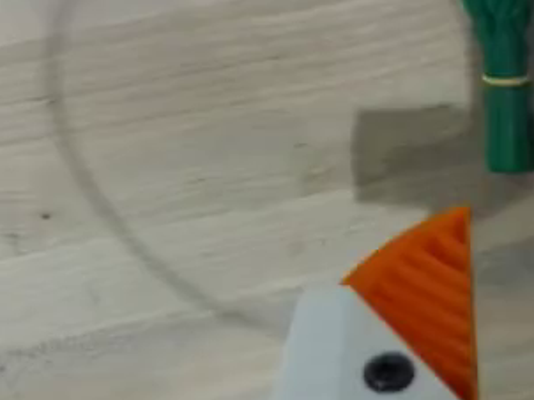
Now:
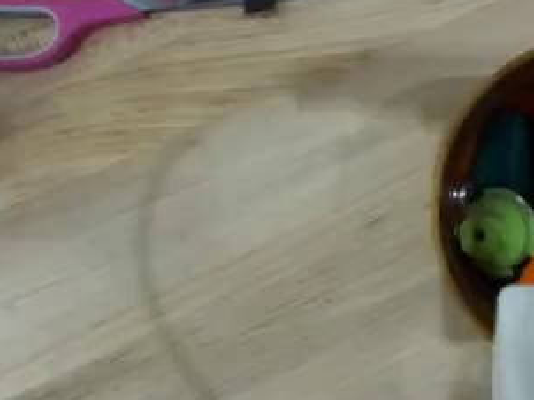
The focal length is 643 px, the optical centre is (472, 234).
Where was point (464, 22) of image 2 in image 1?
out of view
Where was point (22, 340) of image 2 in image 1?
out of view
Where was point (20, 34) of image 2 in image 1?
out of view
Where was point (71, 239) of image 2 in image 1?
out of view
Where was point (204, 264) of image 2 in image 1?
out of view
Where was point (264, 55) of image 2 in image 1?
out of view
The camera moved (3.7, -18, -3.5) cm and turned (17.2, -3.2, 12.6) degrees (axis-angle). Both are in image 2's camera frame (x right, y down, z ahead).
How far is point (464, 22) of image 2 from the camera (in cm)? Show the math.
In image 1: out of view, so can't triangulate
Depth ≈ 35.9 cm
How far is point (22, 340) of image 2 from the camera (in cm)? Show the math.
In image 1: out of view, so can't triangulate
Depth ≈ 34.1 cm
